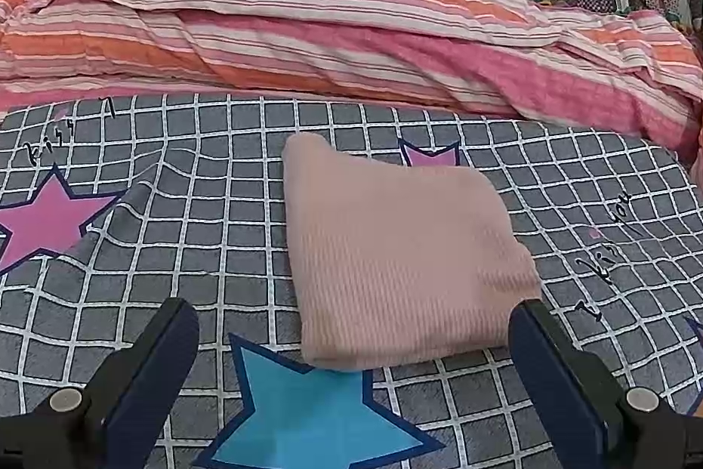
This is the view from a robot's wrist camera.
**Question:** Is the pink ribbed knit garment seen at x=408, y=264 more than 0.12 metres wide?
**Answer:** Yes.

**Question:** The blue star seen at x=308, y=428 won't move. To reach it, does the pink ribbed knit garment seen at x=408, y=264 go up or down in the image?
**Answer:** down

